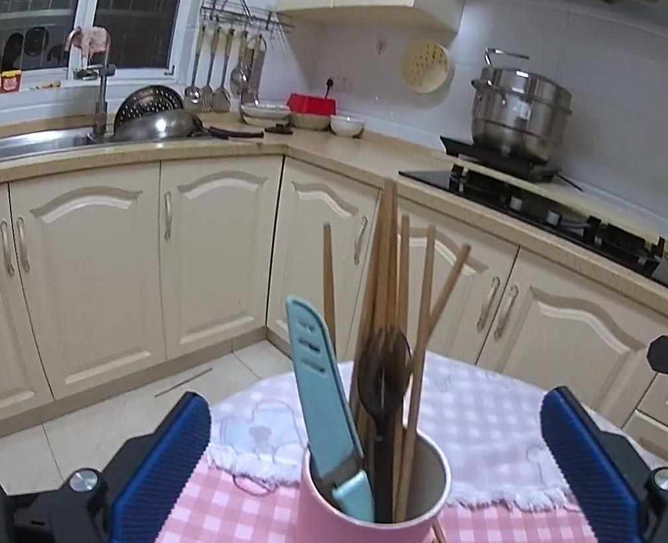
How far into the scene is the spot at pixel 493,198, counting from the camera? About 98.1 centimeters from the camera.
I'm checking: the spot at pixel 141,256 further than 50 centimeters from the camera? Yes.
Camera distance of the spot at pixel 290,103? The depth is 175.3 centimeters.
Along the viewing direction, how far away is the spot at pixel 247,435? The depth is 32.6 centimeters.
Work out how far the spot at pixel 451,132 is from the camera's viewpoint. That's 145.6 centimeters.
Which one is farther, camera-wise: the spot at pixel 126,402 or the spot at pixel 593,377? The spot at pixel 126,402, by depth.
